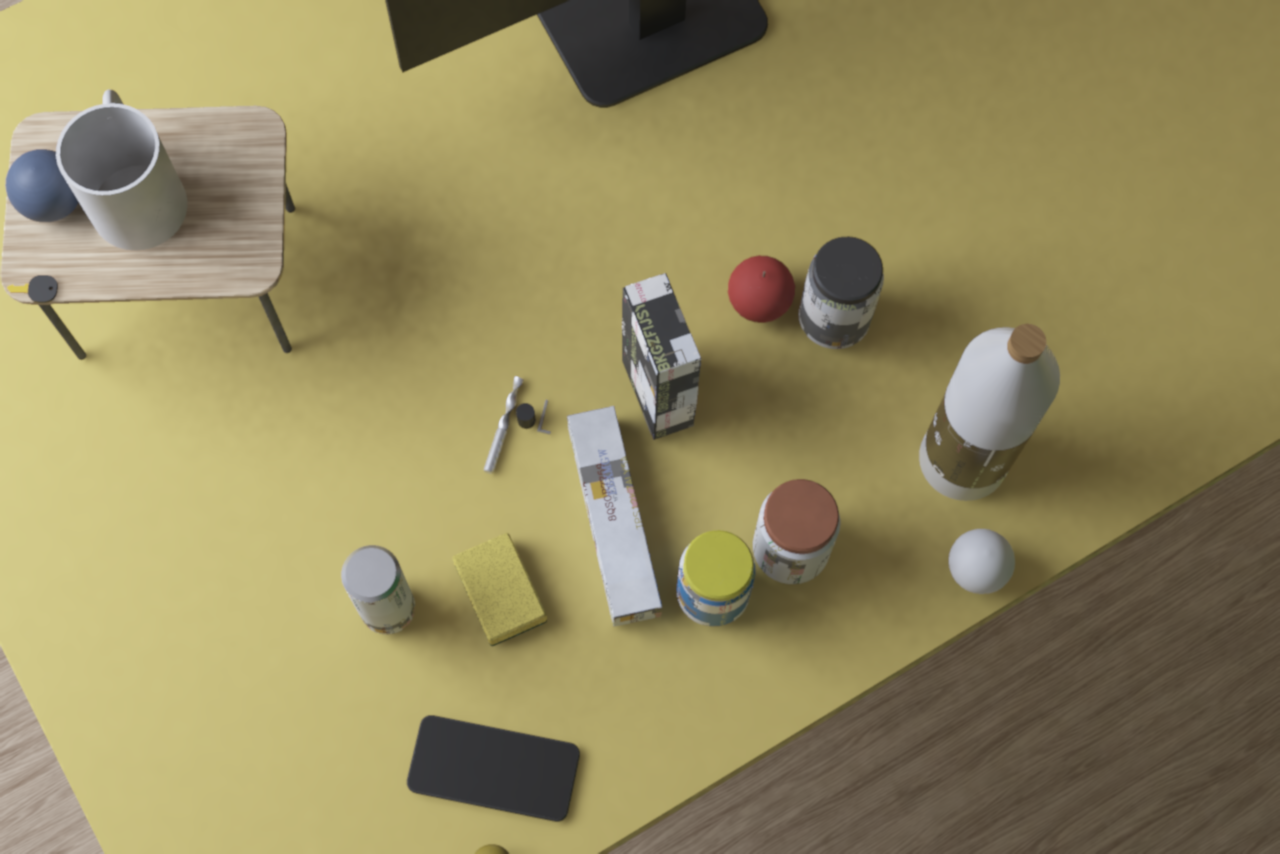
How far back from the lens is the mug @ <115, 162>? 5.7 feet
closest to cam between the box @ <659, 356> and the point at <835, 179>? The box @ <659, 356>
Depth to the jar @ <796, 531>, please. 5.6 feet
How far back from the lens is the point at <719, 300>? 6.3 feet
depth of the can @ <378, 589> 5.5 feet
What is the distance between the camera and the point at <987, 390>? 5.3 feet
